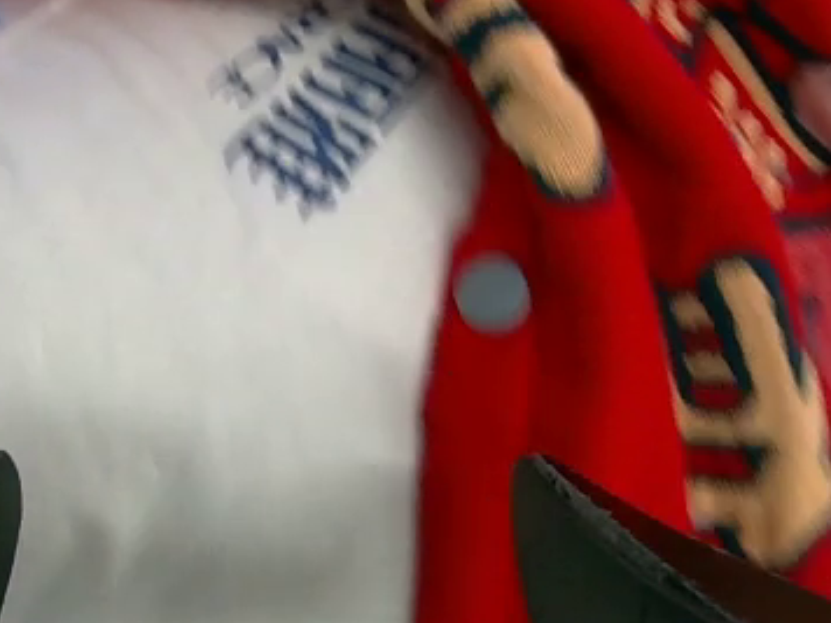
distance from camera to the round snap at pixel (x=493, y=295), in cm? -> 17.3 centimetres
Any idea how wide the round snap at pixel (x=493, y=295) is, in cm? -> 1.3 centimetres
Can you tell how far the white pillow is from the camera, in cm? -> 18.2 centimetres
